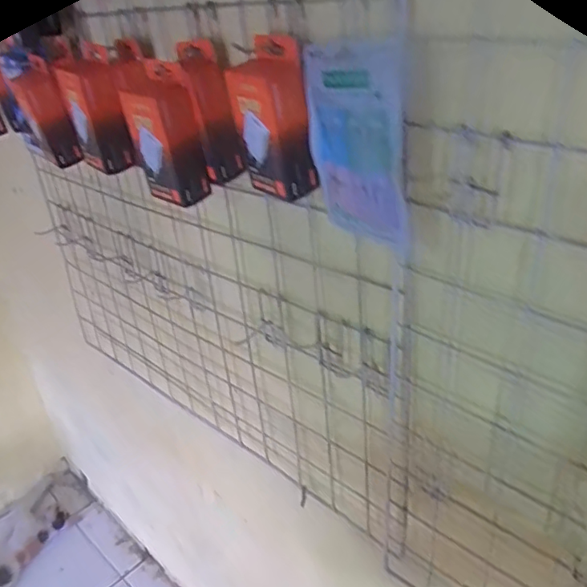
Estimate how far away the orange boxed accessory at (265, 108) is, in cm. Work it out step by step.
Edges: (260, 34), (284, 200)
Actual size ≈ 13.9 cm
Apparent size = √((284 - 260)² + (200 - 34)²) = 168 px
Focal length ≈ 580 px
Distance = focal length × actual size / apparent size = 580 × 13.9 / 168 = 48.0 cm
